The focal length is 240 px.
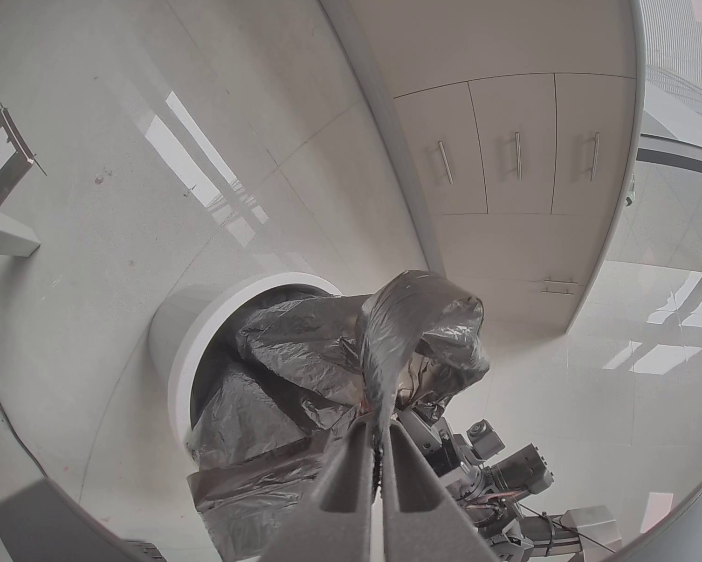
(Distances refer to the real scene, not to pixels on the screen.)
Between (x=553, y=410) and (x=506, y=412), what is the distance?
243mm

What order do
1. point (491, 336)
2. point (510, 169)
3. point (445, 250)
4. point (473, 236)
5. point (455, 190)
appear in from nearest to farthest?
point (510, 169) → point (455, 190) → point (473, 236) → point (445, 250) → point (491, 336)

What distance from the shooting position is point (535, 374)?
985 mm

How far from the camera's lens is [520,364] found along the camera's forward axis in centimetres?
105.6

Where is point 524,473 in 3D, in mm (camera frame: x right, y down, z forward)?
(190, 215, 179)

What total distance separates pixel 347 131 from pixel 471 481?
80.4 centimetres

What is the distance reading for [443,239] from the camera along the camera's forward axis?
38.58 inches

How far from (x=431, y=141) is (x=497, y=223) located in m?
0.381

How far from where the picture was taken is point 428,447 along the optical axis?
0.676ft

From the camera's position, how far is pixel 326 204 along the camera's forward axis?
60.2 cm

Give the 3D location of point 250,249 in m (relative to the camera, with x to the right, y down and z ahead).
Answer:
(-0.192, -0.061, 0.443)

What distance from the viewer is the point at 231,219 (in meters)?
0.407

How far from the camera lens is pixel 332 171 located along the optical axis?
0.609 m

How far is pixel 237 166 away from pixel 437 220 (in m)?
0.751

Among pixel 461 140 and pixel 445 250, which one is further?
pixel 445 250

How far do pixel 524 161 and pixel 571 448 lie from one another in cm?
124.4

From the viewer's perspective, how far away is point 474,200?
760 millimetres

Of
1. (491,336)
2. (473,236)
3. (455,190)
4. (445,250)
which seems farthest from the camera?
(491,336)

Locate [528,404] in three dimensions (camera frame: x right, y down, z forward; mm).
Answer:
(873, 611, 916)

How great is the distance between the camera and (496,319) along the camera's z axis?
126.1 centimetres

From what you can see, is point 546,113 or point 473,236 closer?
point 546,113

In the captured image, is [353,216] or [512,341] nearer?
[353,216]

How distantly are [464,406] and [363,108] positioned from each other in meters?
1.388
